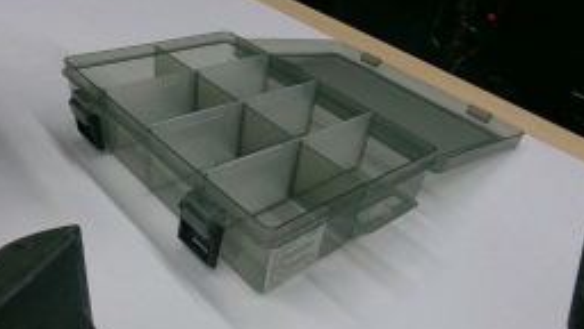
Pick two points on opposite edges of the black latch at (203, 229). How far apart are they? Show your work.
True size ≈ 2.8 cm
Edges: (180, 206), (221, 246)
Size in pixels = √((221 − 180)² + (246 − 206)²) = 57 px
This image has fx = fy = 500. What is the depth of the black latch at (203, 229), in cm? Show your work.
Depth = focal length × true size / size in pixels = 500 × 2.8 / 57 = 24.6 cm
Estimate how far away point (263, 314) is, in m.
0.224
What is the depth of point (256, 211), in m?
0.275
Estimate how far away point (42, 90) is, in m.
0.353
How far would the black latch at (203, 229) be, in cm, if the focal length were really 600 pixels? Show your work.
Depth = focal length × true size / size in pixels = 600 × 2.8 / 57 = 29.5 cm
